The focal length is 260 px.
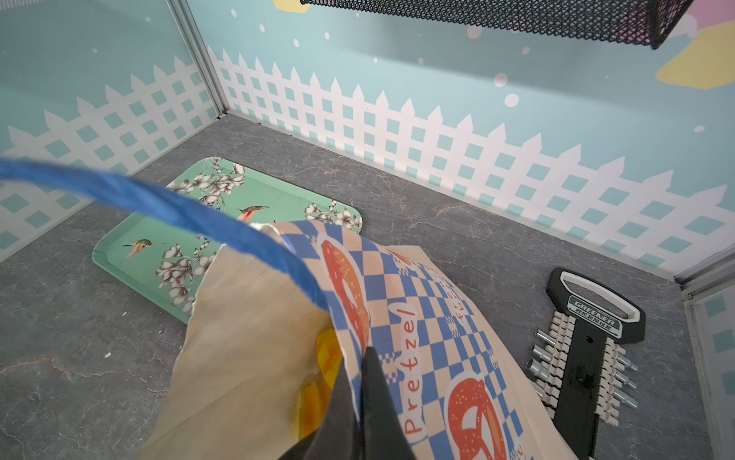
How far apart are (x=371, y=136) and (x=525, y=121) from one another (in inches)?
12.52

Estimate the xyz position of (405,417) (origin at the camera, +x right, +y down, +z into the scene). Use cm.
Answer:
(1.6, 6.7, 9.4)

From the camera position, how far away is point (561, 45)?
357 millimetres

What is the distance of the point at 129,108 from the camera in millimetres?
648

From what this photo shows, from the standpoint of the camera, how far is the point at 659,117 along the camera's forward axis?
353mm

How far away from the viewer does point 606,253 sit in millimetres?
494

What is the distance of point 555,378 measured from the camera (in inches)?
13.77

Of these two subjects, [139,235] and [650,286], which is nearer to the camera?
[650,286]

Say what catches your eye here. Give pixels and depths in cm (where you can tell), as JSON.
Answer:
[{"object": "black socket holder", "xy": [585, 359], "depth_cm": 36.2}, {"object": "blue checkered band", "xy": [417, 287]}]

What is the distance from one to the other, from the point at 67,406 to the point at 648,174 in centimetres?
90.3

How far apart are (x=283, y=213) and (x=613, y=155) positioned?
0.584 meters

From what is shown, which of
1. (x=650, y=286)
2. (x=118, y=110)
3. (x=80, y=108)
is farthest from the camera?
(x=118, y=110)

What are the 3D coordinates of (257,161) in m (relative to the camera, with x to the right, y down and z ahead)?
(-0.263, -0.140, 0.652)

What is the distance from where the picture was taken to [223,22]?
2.088 ft

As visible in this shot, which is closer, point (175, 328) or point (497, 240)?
point (175, 328)

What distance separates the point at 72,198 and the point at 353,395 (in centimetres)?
86.1

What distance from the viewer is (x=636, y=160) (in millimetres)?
395

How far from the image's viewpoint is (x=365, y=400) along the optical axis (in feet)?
0.229
